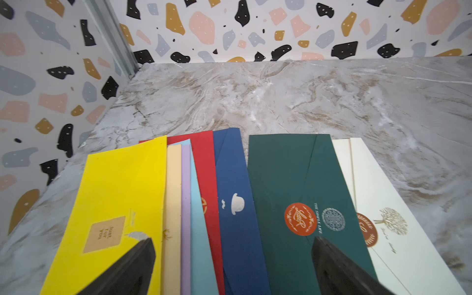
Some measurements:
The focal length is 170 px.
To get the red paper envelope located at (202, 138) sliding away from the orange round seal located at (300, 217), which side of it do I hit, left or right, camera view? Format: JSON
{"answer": "right"}
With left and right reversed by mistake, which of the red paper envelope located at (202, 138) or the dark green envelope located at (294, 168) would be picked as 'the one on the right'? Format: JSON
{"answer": "the red paper envelope"}
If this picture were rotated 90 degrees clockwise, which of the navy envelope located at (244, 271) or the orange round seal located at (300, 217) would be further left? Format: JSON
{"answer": "the navy envelope"}
